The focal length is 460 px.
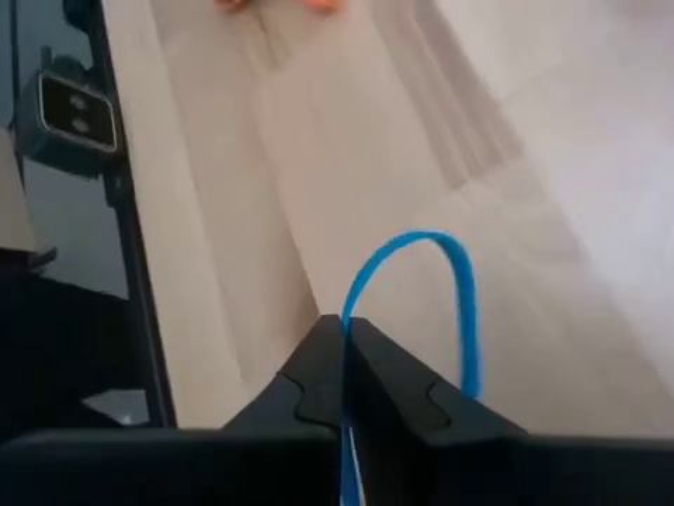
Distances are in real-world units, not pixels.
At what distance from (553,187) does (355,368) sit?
10.2 cm

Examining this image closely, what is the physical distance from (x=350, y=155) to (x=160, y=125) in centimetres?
13.2

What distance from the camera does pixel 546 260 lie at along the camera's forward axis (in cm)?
14.9

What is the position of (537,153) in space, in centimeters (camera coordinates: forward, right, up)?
(15.7, 6.6, 3.3)

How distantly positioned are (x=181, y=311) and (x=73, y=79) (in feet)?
0.53

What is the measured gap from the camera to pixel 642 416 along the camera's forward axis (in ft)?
0.43

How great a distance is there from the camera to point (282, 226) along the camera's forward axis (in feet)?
0.67

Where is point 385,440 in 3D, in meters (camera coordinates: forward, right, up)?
(0.073, 0.008, -0.030)

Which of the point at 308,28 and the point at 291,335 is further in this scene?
the point at 308,28

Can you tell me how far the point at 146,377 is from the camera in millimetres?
226

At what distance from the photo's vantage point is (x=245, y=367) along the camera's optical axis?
7.83 inches

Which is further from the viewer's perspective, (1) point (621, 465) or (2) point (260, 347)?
(2) point (260, 347)

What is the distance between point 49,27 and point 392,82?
9.058 feet

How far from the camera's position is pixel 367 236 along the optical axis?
182 mm

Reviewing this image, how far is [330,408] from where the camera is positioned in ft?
0.21

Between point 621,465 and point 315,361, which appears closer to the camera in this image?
point 621,465

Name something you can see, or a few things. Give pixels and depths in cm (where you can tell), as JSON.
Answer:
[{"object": "dark metal rail", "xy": [128, 211], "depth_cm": 26.0}, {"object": "blue rubber band", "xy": [466, 298]}]

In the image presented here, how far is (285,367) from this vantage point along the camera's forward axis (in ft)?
0.25
